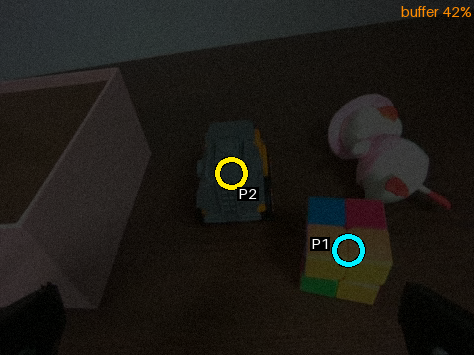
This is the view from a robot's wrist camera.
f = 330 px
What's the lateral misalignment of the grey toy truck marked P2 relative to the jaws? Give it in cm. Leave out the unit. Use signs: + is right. 0.5
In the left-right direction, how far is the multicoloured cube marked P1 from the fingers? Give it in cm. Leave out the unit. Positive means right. 7.4
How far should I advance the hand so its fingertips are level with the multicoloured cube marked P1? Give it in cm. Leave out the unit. 9.2
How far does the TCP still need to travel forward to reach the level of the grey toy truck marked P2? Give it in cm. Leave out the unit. 14.5
